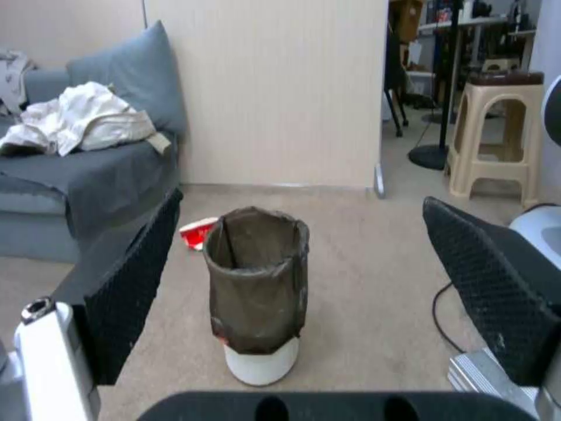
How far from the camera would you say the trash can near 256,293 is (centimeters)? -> about 58.3 cm
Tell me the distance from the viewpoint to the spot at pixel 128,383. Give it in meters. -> about 0.686 m
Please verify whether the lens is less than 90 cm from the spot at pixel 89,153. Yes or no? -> no
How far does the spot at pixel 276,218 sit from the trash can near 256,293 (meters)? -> about 0.214 m
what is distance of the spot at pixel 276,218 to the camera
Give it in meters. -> about 0.761 m
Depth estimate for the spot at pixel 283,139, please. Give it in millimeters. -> about 1648 mm
